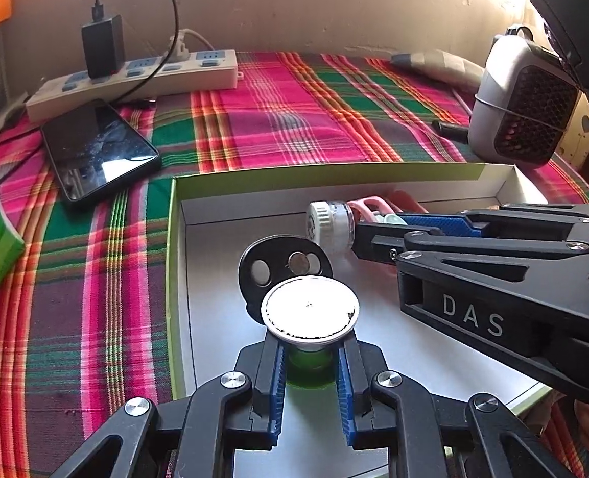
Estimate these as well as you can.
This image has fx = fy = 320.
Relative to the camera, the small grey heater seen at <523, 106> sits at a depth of 21.1 cm.
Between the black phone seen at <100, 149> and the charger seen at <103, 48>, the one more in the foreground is the black phone.
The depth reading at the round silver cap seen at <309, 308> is 10.7 cm.
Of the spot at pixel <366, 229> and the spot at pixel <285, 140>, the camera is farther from the spot at pixel <285, 140>.
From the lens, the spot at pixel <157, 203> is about 18.0 cm away.
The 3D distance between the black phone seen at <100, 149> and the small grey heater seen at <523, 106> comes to 35.8 cm.
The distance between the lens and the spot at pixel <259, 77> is 33.3 cm.
